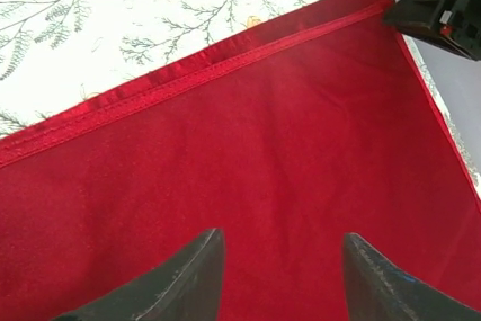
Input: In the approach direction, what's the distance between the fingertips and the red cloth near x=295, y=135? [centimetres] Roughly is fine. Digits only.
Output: 13
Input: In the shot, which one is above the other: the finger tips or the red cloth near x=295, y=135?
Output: The red cloth near x=295, y=135
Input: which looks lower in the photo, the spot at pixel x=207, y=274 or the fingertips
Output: The spot at pixel x=207, y=274
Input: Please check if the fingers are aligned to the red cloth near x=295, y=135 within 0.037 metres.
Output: Nope
